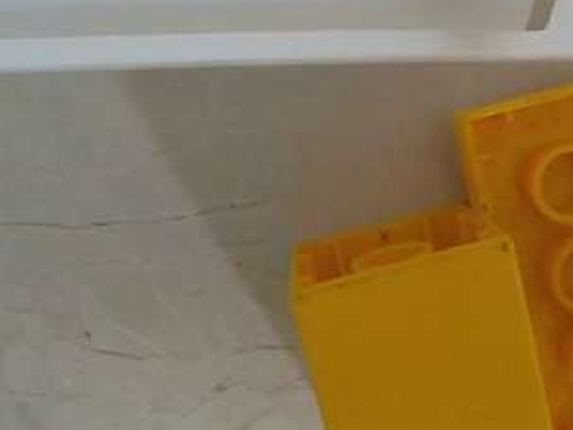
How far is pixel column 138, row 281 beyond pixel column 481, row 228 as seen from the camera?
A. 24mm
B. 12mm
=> A
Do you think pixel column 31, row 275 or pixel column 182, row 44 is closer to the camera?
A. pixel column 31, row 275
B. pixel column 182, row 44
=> B
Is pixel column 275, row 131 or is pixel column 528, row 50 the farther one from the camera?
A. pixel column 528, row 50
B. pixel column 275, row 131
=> B
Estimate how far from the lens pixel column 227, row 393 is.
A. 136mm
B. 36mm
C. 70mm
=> A
